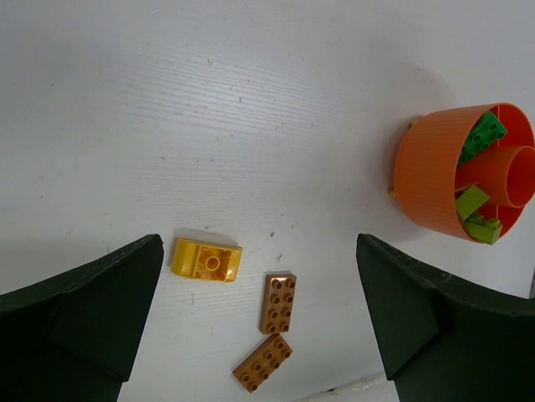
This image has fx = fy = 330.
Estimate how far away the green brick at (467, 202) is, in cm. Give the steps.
True span ≈ 3.2 cm
Edges: (457, 212), (482, 190)
Span in pixels = √((482 − 457)² + (212 − 190)²) = 33 px
Distance = focal length × true span / span in pixels = 330 × 3.2 / 33 = 32.0 cm
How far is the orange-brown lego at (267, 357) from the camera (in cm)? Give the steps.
True span ≈ 6.3 cm
Edges: (241, 383), (285, 341)
Span in pixels = √((285 − 241)² + (383 − 341)²) = 61 px
Distance = focal length × true span / span in pixels = 330 × 6.3 / 61 = 34.1 cm
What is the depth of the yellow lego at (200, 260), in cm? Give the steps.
True span ≈ 5.8 cm
Edges: (174, 256), (237, 266)
Span in pixels = √((237 − 174)² + (266 − 256)²) = 64 px
Distance = focal length × true span / span in pixels = 330 × 5.8 / 64 = 29.9 cm
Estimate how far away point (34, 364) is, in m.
0.071
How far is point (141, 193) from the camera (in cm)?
27.6
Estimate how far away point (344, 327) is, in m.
0.409
